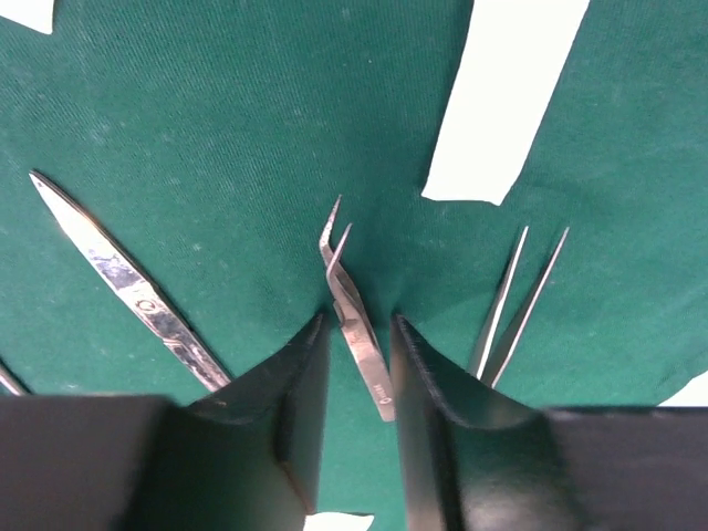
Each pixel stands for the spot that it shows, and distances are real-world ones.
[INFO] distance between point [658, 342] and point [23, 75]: 21.6 cm.
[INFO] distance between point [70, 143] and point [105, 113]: 1.2 cm.
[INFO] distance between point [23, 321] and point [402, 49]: 13.7 cm.
